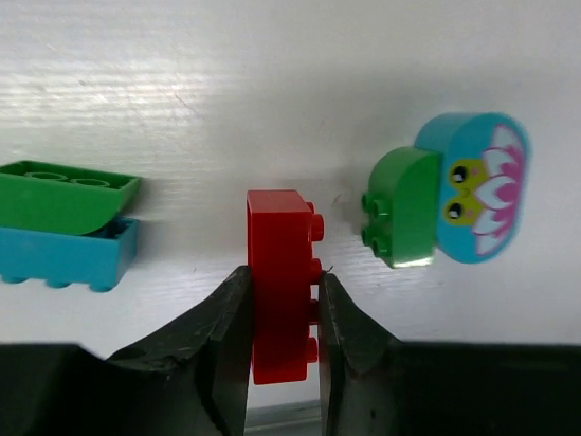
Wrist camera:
<question>Guess how far the spot at pixel [420, 193] is from the lens. (in meters) A rough figure will do.</question>
<answer>approx. 0.17 m</answer>
<question>What's the z-distance of the spot at pixel [402, 4] from the camera (meters)? A rough figure will do.</question>
<answer>approx. 0.18 m</answer>
<question>The spot at pixel [138, 411] and the spot at pixel [479, 153]: which is further from the camera?</question>
<answer>the spot at pixel [479, 153]</answer>
<question>is the spot at pixel [305, 369] more distant from the lens than the spot at pixel [143, 267]</question>
<answer>nope</answer>
<question>What is the direct line distance between the spot at pixel [402, 4] and the spot at pixel [143, 267] (meters)? A rough figure will do.</question>
<answer>approx. 0.16 m</answer>
<question>Looking at this photo, what's the depth of the spot at pixel [100, 47] (meters)? A rough figure will do.</question>
<answer>approx. 0.17 m</answer>
